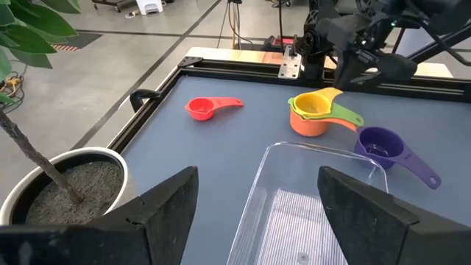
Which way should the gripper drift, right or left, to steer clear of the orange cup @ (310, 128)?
Left.
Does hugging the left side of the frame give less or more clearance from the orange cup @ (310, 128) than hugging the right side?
More.
